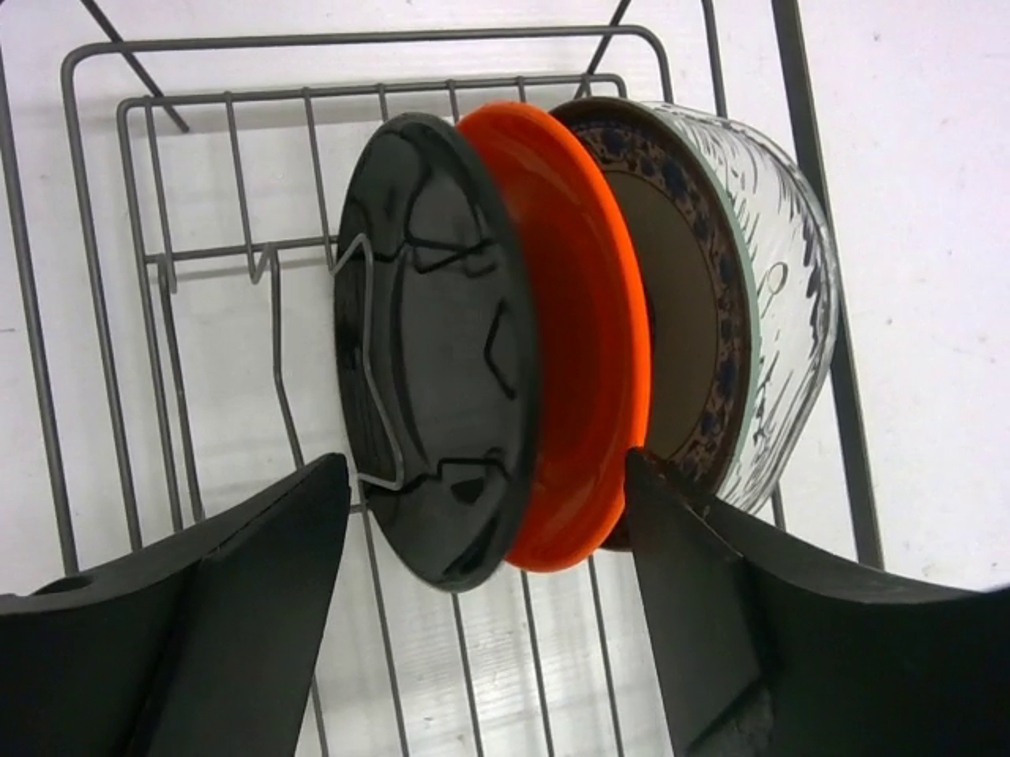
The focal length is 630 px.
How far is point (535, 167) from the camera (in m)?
0.17
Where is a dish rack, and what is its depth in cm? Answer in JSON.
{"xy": [490, 685], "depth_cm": 28.2}
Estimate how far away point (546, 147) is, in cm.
16.6
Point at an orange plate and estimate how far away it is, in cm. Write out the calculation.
Position in the image: (559, 197)
Endpoints: (541, 111), (590, 554)
Span in pixels = √((590 - 541)² + (554 - 111)²) = 446 px
Real span ≈ 12.2 cm
Distance from the camera = focal length × real span / span in pixels = 630 × 12.2 / 446 = 17.2 cm
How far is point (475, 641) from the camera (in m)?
0.28
